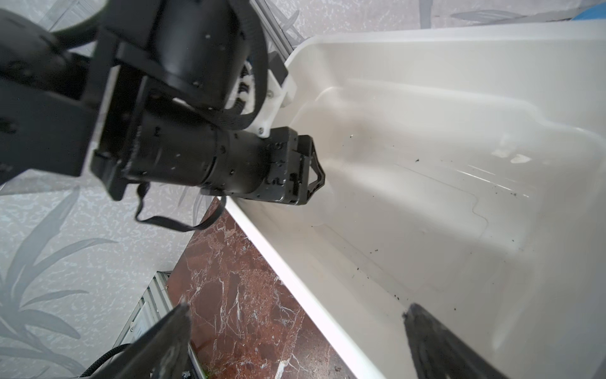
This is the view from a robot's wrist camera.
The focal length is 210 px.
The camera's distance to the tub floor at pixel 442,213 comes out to 276 millimetres.
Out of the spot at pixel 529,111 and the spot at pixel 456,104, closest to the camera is the spot at pixel 529,111.
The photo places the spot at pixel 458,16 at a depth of 380 millimetres.
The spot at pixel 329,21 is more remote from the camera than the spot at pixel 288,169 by 334 millimetres.
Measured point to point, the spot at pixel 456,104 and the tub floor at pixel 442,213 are 129 millimetres apart.
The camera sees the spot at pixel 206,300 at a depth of 458 millimetres.
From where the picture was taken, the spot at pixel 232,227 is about 500 millimetres away.
